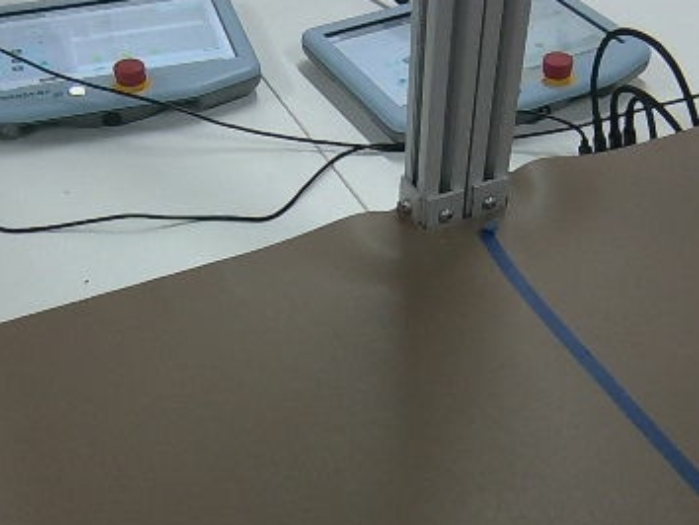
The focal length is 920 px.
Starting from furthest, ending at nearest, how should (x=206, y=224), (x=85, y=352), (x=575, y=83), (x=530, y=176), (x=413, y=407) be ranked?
1. (x=575, y=83)
2. (x=206, y=224)
3. (x=530, y=176)
4. (x=85, y=352)
5. (x=413, y=407)

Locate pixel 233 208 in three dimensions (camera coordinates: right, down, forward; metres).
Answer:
(-0.098, -0.046, 0.793)

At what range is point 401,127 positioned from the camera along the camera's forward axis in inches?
32.98

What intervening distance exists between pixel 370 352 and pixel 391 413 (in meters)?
0.046

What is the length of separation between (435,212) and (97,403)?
23.6 cm

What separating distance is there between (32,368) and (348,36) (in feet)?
1.868

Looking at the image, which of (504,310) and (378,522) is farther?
(504,310)

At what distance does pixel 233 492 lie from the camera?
1.437ft

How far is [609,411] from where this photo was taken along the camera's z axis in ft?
1.558

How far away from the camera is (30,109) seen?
859mm

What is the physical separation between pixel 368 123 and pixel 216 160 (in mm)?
150

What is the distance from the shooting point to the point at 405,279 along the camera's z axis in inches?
21.89

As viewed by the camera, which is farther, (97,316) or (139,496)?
(97,316)

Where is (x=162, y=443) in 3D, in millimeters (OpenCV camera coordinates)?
(-95, 92, 462)

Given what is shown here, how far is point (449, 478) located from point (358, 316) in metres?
0.125

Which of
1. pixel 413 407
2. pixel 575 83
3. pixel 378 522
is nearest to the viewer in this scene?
pixel 378 522

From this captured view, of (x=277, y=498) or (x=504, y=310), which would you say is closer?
(x=277, y=498)

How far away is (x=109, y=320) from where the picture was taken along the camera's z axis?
53.2 cm

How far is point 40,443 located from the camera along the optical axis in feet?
1.520

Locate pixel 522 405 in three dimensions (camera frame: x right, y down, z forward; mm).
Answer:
(92, 76, 479)

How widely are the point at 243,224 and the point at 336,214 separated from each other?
0.079 m

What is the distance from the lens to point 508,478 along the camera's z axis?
0.442m

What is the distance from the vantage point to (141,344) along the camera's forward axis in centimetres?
51.7
